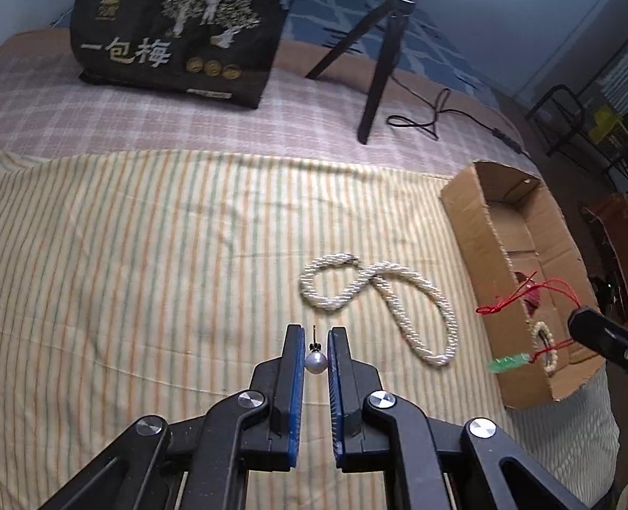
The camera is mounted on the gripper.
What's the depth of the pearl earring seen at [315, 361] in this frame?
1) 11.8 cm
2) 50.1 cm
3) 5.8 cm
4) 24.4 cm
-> 1
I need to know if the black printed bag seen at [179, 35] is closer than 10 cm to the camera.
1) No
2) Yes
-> 1
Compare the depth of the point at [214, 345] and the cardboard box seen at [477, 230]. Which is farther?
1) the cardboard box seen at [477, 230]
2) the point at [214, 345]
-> 1
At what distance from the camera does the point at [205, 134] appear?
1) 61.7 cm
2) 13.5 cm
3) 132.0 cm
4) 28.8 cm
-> 4
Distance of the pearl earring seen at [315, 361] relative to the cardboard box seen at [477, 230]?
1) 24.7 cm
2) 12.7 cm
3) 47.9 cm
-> 1
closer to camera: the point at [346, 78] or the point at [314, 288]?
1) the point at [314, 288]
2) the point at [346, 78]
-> 1
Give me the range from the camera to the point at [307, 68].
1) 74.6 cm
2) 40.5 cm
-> 2
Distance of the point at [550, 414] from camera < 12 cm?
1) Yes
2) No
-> 2
